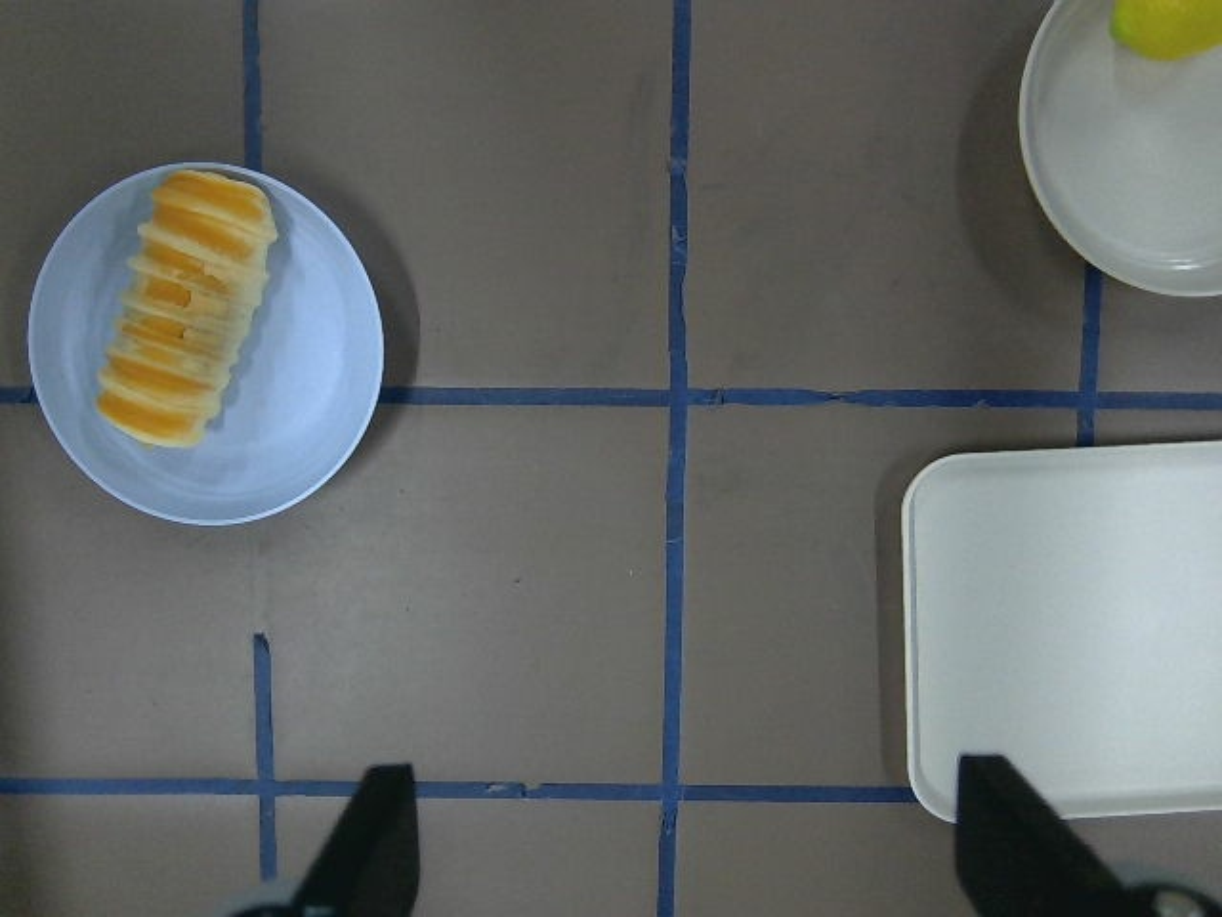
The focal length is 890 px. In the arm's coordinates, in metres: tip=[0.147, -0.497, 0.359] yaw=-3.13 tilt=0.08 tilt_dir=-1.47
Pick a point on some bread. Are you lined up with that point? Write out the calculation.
Bread: pixel (193, 297)
Where the gripper would land: (642, 538)
Offset right in the picture ~ -0.236 m
Offset up in the picture ~ 0.141 m
Picture right, in the arm's axes = (cos(yaw), sin(yaw)) = (cos(-3.13), sin(-3.13)) = (-1.000, -0.012)
Picture up, in the arm's axes = (-sin(yaw), cos(yaw)) = (0.012, -1.000)
Move = offset right * picture right + offset up * picture up = -0.236 * (-1.000, -0.012) + 0.141 * (0.012, -1.000) = (0.238, -0.138) m
Goal = tip + move = (0.147, -0.497) + (0.238, -0.138) = (0.385, -0.635) m
Length of the move = sqrt(0.238**2 + (-0.138)**2) = 0.275 m
Lined up (within 0.02 m)? 0.275 >= 0.02, so no
